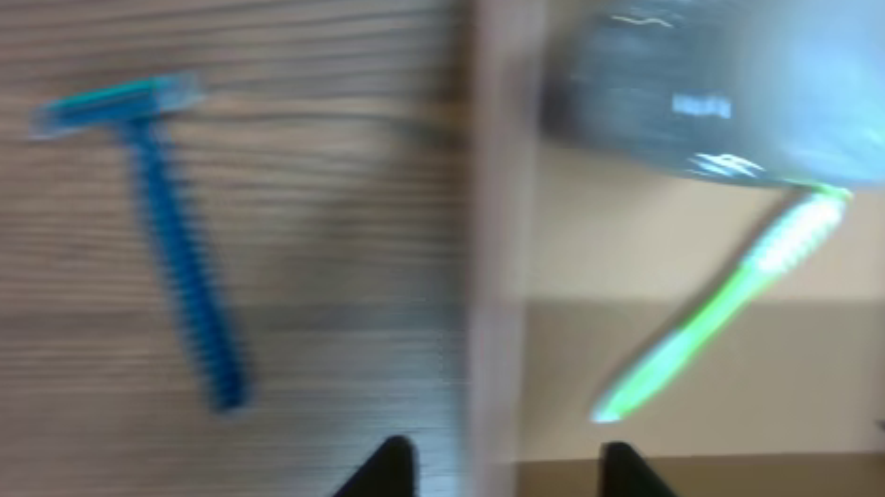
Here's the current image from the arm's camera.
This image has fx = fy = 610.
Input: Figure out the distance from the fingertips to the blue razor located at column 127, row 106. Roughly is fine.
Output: ~18 centimetres
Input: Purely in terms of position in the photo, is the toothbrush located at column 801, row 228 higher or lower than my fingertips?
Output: Higher
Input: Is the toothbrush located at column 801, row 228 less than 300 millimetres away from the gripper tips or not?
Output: Yes
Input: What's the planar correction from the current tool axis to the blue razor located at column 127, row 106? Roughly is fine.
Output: 13 centimetres left, 3 centimetres up
